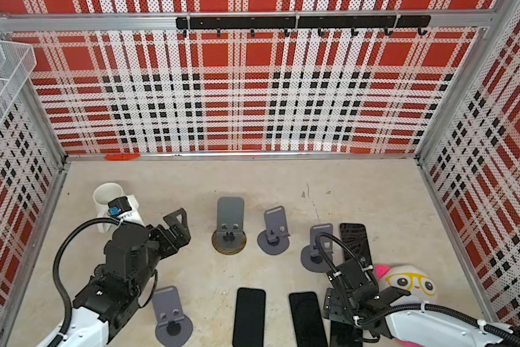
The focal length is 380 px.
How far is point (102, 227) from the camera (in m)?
1.015
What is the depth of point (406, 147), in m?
1.248
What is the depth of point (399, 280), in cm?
87.6
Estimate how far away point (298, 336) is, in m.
0.864
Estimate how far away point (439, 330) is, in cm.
53.7
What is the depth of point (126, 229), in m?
0.626
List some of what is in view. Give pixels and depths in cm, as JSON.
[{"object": "black phone", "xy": [248, 329], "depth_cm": 87.6}, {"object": "red round disc", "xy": [117, 157], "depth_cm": 127.3}]
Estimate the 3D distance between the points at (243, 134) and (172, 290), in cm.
60.8
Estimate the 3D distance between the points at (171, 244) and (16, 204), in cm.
57.0
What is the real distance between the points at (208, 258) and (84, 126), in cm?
57.7
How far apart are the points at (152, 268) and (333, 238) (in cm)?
39.3
